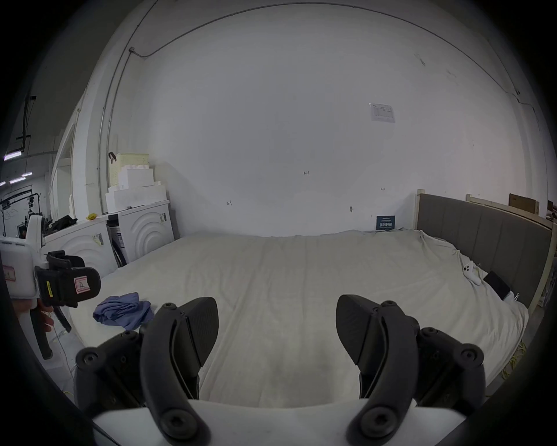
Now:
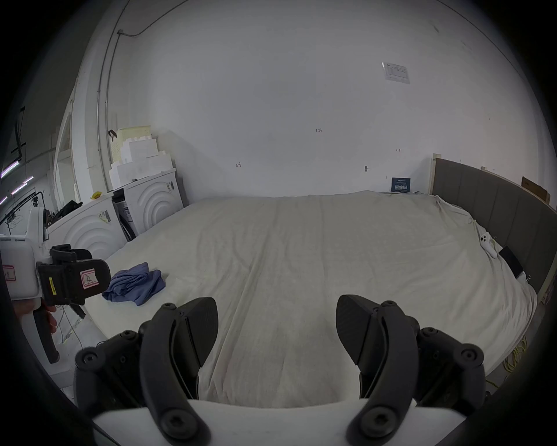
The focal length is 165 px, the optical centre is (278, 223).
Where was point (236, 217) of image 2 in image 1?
[224, 256]
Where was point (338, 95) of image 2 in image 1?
[326, 138]
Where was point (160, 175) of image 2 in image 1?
[154, 205]
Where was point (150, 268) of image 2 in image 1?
[141, 298]
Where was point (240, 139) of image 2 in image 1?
[232, 178]
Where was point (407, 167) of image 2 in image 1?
[391, 205]
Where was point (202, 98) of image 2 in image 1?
[199, 134]
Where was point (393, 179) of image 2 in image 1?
[378, 218]
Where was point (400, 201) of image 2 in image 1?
[384, 239]
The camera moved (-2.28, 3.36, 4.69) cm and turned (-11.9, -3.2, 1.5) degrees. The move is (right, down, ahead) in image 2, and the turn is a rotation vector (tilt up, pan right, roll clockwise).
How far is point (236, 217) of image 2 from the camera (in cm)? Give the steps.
Match in image 1: (224, 256)
Lens distortion: small
Without the rotation = (224, 256) rotated by (11.9, 3.2, -1.5) degrees = (235, 222)
Disparity in y = 222 - 217 = 5 px, too small to triangulate
Depth ≈ 88.5 cm
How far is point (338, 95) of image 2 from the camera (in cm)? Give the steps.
Match in image 1: (326, 138)
Lens distortion: too large to triangulate
Depth ≈ 89.0 cm
